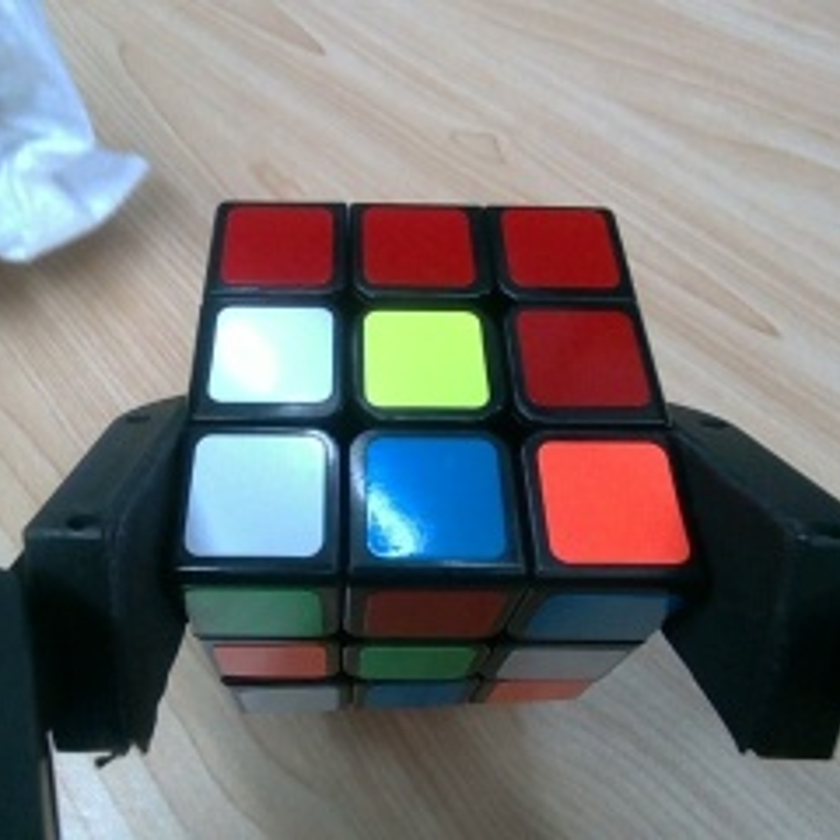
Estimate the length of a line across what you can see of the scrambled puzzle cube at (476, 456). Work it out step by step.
True span ≈ 4.8 cm
Edge pixels: (187, 456), (673, 456)
Apparent span = 673 − 187 = 486 px
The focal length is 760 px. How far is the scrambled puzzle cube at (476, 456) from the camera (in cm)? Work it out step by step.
Depth = focal length × true span / apparent span = 760 × 4.8 / 486 = 7.5 cm
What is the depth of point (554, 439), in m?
0.08
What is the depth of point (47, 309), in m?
0.21
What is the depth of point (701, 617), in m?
0.07
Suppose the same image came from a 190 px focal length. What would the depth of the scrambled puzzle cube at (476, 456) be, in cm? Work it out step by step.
Depth = focal length × true span / apparent span = 190 × 4.8 / 486 = 1.9 cm
